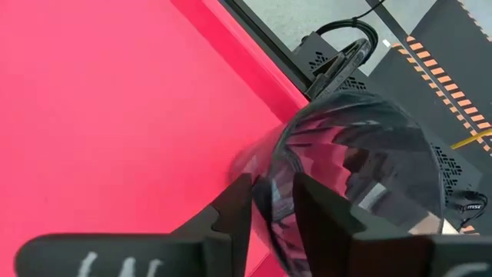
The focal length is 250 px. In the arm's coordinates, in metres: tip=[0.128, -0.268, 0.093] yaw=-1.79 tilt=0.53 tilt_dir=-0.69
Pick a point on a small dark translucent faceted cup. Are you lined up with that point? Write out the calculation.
Small dark translucent faceted cup: pixel (357, 173)
Spot straight below the gripper: (229, 174)
Offset right in the picture ≈ 0.052 m
Offset up in the picture ≈ 0.002 m
Picture right, in the arm's axes = (cos(yaw), sin(yaw)) = (cos(-1.79), sin(-1.79)) = (-0.217, -0.976)
Picture up, in the arm's axes = (-sin(yaw), cos(yaw)) = (0.976, -0.217)
Move = offset right · picture right + offset up · picture up = 0.052 · (-0.217, -0.976) + 0.002 · (0.976, -0.217) = (-0.009, -0.051) m
Goal = tip + move = (0.128, -0.268) + (-0.009, -0.051) = (0.119, -0.319) m
Distance to move = √((-0.009)² + (-0.051)²) = 0.052 m
Lined up (within 0.02 m)? 0.052 ≥ 0.02, so no
